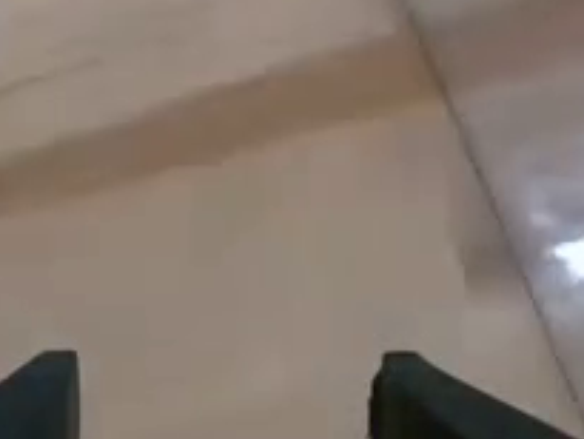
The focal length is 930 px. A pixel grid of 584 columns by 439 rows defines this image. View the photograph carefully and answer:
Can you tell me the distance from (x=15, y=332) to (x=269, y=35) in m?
0.077

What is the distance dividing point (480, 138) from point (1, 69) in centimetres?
10.3

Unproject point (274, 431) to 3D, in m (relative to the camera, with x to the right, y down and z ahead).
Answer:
(-0.004, 0.040, 0.174)

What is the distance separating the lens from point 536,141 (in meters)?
0.213

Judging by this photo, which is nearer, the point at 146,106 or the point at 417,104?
the point at 146,106

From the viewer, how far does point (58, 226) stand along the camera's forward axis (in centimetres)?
15.9

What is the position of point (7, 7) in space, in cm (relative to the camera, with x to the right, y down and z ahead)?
(-5.1, -3.8, 16.0)

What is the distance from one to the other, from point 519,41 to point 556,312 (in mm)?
60

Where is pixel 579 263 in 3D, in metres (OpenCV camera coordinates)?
(0.062, 0.010, 0.214)

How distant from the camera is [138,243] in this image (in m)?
0.166

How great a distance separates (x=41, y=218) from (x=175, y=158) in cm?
2.8

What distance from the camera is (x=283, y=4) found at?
188 millimetres

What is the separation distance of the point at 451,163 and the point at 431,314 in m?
0.032

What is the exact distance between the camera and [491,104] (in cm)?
20.9

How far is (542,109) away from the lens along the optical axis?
0.216 m

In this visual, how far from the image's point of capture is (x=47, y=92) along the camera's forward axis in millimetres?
162

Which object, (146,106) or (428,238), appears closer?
(146,106)

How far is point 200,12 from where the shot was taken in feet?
0.586

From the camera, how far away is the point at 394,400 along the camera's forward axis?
98 millimetres

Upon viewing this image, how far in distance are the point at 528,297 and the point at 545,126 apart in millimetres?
39

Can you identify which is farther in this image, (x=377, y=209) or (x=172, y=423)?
(x=377, y=209)
